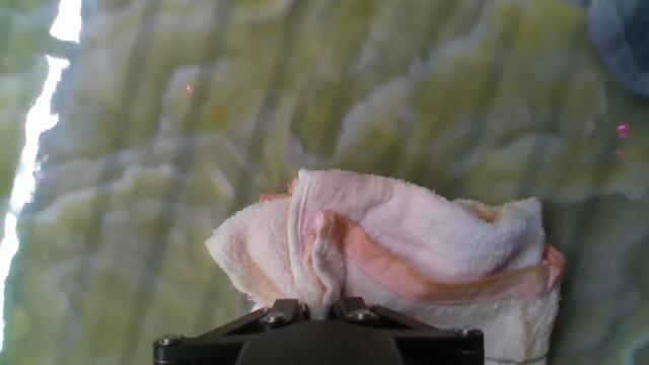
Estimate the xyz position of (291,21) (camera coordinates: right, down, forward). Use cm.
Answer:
(-2.1, -9.0, 26.3)

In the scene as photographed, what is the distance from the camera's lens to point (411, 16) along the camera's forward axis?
0.861 feet

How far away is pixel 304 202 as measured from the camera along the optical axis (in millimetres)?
197

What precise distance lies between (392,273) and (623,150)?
0.173 meters

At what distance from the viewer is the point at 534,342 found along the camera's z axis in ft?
0.677

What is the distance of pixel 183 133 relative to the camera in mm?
271

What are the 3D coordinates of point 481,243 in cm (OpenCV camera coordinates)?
(6.6, 2.8, 19.8)

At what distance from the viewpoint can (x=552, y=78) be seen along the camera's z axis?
265mm

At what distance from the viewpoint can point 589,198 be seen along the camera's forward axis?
273 millimetres

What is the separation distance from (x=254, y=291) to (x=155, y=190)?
4.52 inches

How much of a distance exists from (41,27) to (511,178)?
0.288 metres

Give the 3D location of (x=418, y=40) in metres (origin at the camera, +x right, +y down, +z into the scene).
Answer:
(0.052, -0.079, 0.264)

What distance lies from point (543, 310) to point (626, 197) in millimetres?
114

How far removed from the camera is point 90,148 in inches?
10.73

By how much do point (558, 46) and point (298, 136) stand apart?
6.21 inches

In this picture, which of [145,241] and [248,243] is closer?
[248,243]

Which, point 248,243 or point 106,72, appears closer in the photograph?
point 248,243

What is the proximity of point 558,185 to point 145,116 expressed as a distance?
24.7cm

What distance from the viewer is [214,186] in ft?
0.899

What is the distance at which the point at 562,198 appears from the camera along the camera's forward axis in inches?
10.74

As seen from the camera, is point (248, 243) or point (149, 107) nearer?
point (248, 243)
